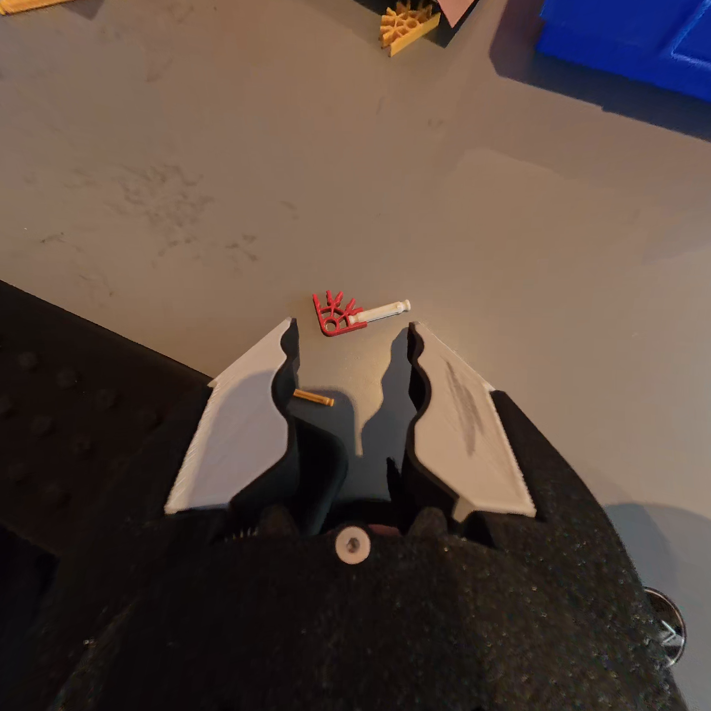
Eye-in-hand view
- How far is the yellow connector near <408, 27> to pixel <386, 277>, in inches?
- around 6.2 in
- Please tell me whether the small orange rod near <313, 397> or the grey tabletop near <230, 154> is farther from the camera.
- the grey tabletop
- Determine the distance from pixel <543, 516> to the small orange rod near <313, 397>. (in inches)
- around 4.4 in
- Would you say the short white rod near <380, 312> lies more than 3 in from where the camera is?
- yes
